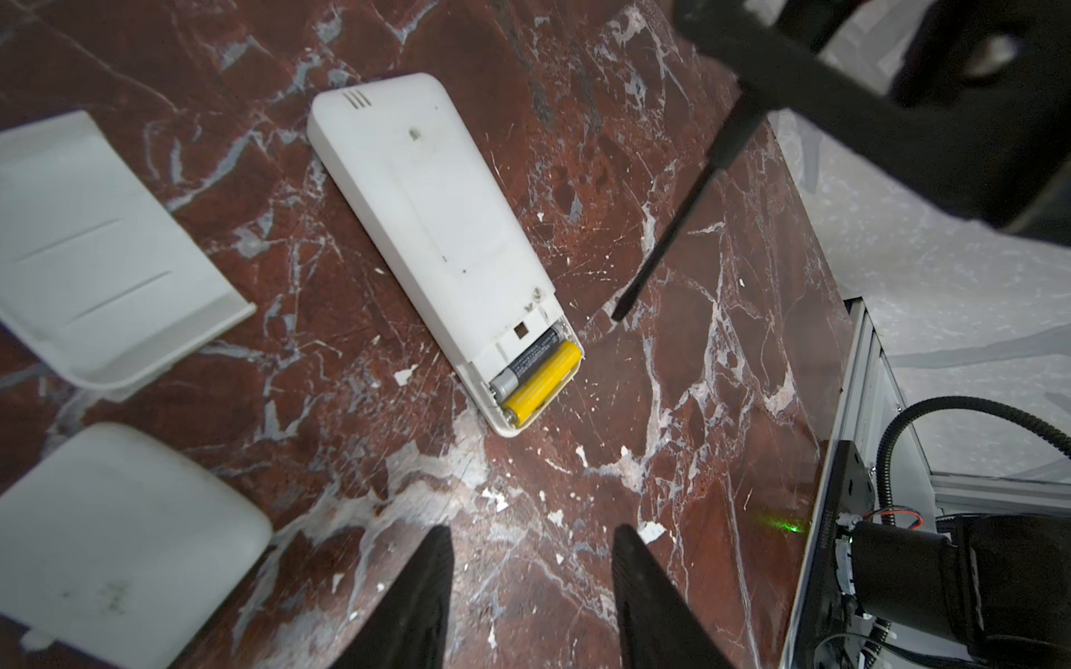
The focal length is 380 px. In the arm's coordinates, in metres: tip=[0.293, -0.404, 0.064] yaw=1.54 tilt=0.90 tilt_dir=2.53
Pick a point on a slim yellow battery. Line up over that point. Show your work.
Slim yellow battery: at (530, 396)
Spot straight below the gripper: (446, 515)
Offset right in the picture ≈ 0.025 m
Offset up in the picture ≈ 0.040 m
Picture right, in the arm's axes = (cos(yaw), sin(yaw)) = (cos(1.54), sin(1.54)) = (0.031, 1.000)
Picture up, in the arm's axes = (-sin(yaw), cos(yaw)) = (-1.000, 0.031)
Move = offset right × picture right + offset up × picture up = 0.025 × (0.031, 1.000) + 0.040 × (-1.000, 0.031) = (-0.039, 0.026) m
New position = tip + move = (0.293, -0.404) + (-0.039, 0.026) = (0.254, -0.378) m
Distance to move = √((-0.039)² + 0.026²) = 0.047 m
Already lined up (within 0.02 m)? 0.047 ≥ 0.02, so no
